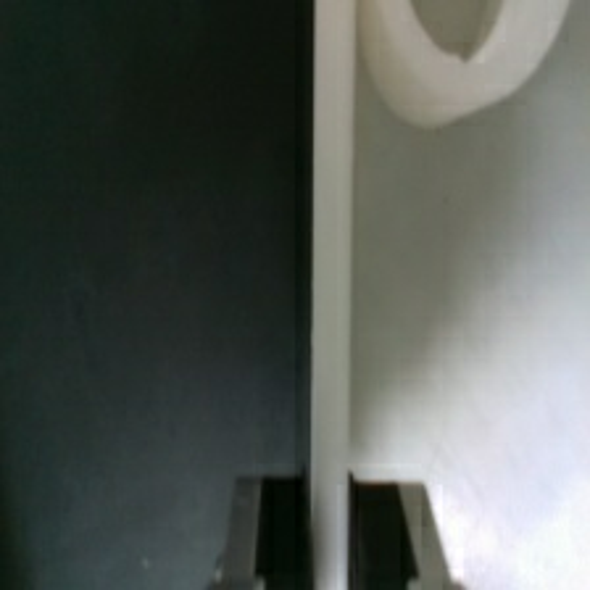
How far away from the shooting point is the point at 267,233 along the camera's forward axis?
0.11 m

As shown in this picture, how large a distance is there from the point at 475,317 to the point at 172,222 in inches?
2.96

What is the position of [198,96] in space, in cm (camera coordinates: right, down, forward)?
(-2.6, -2.8, 10.7)

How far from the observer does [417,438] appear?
89 millimetres

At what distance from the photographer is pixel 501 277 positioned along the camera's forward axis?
0.281 ft

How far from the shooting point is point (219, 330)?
11.2cm

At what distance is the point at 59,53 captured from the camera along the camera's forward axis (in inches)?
4.29

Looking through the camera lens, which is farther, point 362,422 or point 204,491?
point 204,491

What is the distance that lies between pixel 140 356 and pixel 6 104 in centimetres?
5.2

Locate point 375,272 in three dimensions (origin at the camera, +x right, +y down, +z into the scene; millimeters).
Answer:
(16, -2, 86)

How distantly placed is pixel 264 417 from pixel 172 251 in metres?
0.04

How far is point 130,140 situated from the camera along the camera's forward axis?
0.11 meters

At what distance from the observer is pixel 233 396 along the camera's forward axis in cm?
11.3

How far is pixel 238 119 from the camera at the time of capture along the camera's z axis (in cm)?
10.7

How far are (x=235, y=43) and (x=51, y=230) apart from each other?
0.06 metres

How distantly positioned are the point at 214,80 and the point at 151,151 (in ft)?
0.07

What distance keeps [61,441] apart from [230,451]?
0.158 ft

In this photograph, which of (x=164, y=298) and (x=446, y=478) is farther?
(x=164, y=298)

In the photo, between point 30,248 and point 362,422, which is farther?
point 30,248

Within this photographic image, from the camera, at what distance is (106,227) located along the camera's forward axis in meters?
0.11

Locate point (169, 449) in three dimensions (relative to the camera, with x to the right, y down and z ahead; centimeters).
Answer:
(-3.6, 2.5, 11.6)
